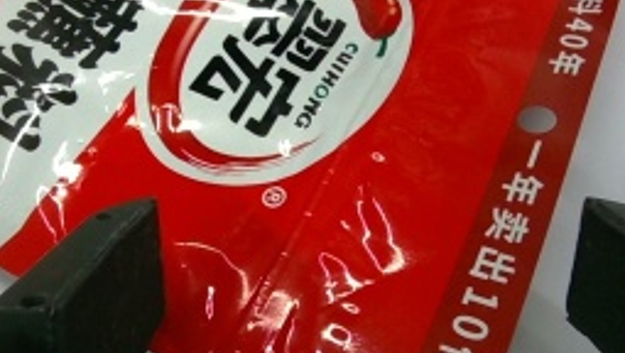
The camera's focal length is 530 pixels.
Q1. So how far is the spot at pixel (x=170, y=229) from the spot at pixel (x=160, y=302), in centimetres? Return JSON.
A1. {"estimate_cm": 1.8}

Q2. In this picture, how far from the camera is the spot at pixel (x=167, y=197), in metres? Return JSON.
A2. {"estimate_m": 0.120}

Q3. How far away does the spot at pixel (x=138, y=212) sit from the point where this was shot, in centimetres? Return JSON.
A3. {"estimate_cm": 8.4}

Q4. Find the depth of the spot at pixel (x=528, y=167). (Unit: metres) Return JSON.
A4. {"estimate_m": 0.110}

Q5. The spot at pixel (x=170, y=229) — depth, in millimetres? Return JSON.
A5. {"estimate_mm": 117}

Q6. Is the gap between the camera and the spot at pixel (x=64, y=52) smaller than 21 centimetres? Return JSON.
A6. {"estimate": true}

